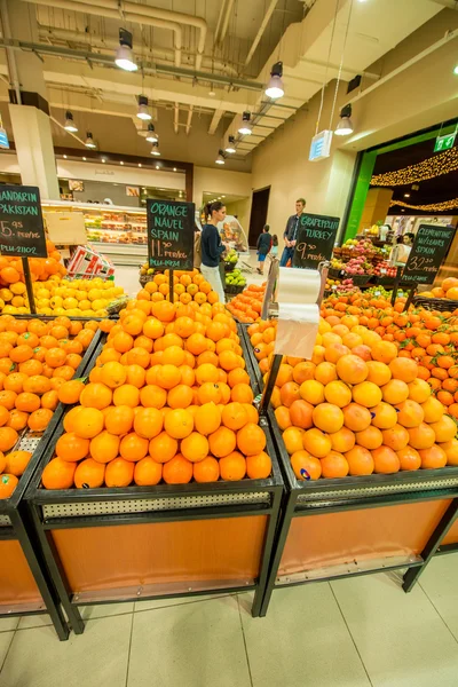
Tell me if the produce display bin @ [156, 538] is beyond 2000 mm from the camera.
No

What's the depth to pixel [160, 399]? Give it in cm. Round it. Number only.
91

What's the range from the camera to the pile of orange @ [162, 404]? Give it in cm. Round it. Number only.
92

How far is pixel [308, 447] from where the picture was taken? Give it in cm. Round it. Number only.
92

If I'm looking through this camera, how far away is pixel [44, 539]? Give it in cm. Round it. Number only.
83

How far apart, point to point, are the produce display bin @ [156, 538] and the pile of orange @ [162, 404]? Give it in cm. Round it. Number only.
35

